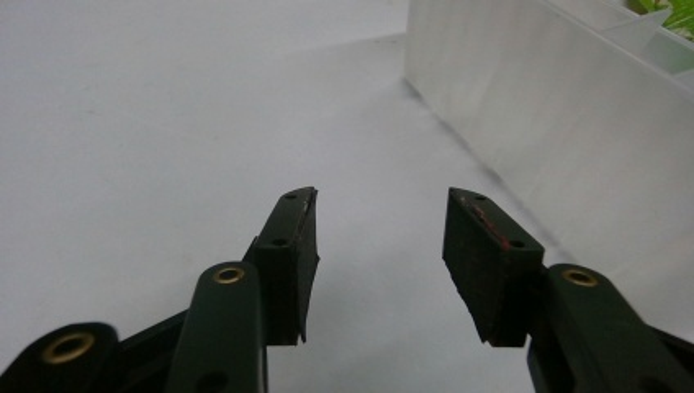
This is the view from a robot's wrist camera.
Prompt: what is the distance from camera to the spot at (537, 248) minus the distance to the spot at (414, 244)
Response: -10.0cm

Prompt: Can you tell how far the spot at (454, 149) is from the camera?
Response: 21.3cm

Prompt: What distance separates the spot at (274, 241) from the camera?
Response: 7.6cm

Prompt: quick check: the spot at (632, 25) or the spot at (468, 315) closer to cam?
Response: The spot at (468, 315)

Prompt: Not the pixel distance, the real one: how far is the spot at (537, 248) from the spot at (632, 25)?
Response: 21.5cm

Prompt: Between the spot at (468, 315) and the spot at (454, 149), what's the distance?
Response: 10.1cm

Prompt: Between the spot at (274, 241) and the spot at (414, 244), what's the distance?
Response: 10.8cm

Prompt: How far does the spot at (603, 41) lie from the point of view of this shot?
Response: 12.1cm

